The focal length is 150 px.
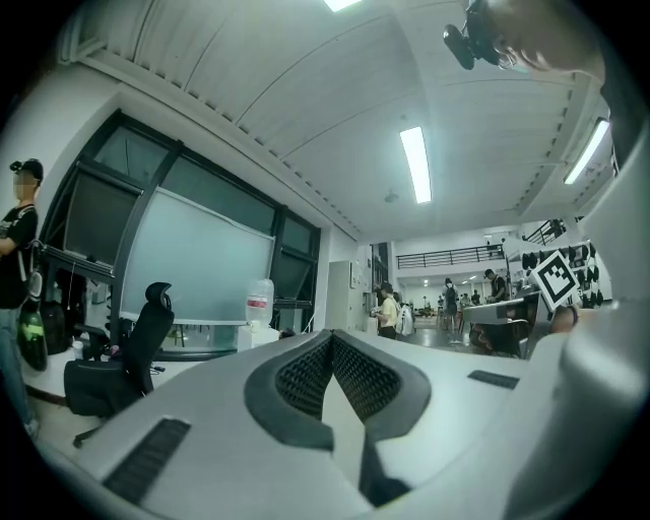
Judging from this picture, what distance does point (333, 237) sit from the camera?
2.901 m

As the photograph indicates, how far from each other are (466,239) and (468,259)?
2.824 feet

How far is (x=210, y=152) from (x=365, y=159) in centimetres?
181.2

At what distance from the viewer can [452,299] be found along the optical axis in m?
3.816

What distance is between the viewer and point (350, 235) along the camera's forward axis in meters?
3.434

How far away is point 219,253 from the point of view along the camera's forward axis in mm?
1536

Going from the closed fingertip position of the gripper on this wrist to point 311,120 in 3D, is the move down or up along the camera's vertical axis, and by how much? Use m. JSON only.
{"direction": "up", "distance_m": 1.462}

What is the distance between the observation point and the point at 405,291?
591.7cm

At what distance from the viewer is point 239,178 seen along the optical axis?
169.1 centimetres

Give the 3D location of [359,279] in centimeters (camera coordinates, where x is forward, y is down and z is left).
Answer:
(261.2, 36.0, -56.0)

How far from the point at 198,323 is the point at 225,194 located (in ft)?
5.061

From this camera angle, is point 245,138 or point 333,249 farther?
point 333,249

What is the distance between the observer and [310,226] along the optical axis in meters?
2.884

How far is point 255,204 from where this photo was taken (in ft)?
6.643

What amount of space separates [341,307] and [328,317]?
0.973ft

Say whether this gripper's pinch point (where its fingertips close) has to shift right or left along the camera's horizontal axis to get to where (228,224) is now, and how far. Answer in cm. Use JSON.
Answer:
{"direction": "left", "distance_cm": 118.1}

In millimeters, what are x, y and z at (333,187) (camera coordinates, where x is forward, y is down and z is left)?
(2240, -1106, -107)

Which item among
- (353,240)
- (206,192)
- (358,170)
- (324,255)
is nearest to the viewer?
(206,192)

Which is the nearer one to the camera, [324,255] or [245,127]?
[245,127]

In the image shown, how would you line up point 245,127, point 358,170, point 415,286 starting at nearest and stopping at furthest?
point 245,127 → point 358,170 → point 415,286

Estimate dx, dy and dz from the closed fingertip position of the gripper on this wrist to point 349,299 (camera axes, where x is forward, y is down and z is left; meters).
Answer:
(2.206, 0.567, -0.351)

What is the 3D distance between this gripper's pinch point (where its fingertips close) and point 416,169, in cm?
180.0

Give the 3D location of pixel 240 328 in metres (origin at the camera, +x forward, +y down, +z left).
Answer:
(1.283, 0.665, 0.825)

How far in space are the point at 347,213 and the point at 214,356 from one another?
303.6 centimetres

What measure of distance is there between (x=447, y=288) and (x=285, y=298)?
4.705m

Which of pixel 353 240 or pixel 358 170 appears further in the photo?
pixel 353 240

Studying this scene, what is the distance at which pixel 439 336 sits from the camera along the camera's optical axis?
3315mm
